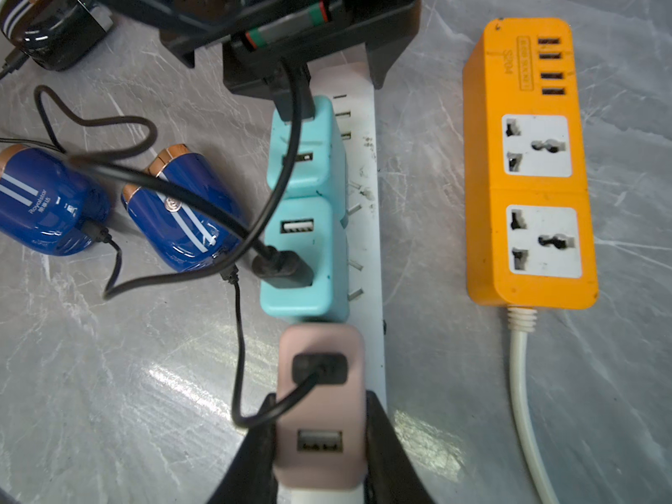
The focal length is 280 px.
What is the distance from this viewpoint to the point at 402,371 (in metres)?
0.169

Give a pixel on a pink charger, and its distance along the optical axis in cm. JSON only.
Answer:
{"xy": [321, 345], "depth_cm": 8.6}

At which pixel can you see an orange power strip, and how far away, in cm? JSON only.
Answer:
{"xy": [531, 187], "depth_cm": 15.4}

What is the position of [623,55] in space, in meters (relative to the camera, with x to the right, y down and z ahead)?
(0.194, -0.125, 0.201)

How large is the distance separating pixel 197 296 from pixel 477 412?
17.9 cm

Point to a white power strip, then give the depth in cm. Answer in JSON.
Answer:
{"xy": [362, 174], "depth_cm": 16.2}

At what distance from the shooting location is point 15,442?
16.8 centimetres

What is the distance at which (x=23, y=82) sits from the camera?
21.3cm

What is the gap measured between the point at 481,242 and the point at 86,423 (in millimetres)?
258

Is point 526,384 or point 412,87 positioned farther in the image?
point 412,87

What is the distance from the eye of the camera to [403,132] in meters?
0.195

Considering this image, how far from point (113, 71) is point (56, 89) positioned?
4.9 centimetres

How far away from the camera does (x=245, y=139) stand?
0.197m

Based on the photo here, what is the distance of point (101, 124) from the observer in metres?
0.204

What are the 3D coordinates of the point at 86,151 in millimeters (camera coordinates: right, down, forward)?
(-188, -70, 201)

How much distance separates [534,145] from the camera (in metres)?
0.163

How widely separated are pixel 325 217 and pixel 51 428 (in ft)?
0.710

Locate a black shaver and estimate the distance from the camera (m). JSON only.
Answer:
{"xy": [52, 30], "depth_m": 0.189}

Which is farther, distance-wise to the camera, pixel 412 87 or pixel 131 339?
pixel 412 87

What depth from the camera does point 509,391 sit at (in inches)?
6.54

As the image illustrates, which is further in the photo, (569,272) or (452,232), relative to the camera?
(452,232)
